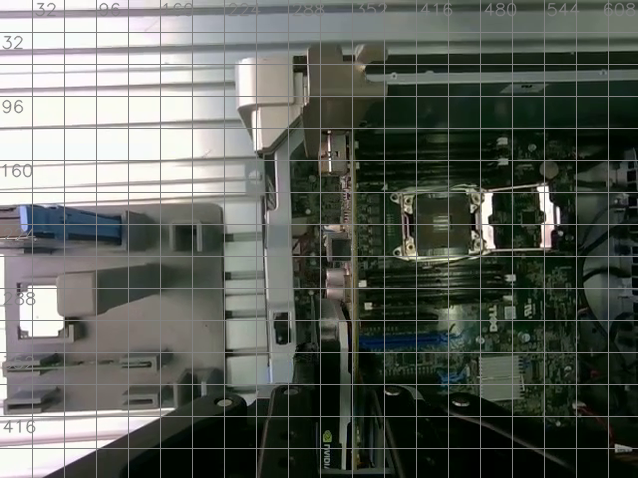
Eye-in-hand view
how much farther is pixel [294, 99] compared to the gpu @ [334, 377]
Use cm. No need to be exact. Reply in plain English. Close to 11 cm.
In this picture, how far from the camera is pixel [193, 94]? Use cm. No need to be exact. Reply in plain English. Around 41 cm.
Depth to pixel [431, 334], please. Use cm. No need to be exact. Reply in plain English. It's about 39 cm away.
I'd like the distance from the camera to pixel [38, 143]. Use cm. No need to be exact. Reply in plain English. Roughly 41 cm.
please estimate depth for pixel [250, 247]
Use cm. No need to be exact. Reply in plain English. It's 41 cm away.
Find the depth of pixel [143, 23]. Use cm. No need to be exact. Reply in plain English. Approximately 41 cm.
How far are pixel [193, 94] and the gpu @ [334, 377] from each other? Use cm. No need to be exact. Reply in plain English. Around 37 cm, point to point.
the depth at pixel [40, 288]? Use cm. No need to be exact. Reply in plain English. Approximately 38 cm.
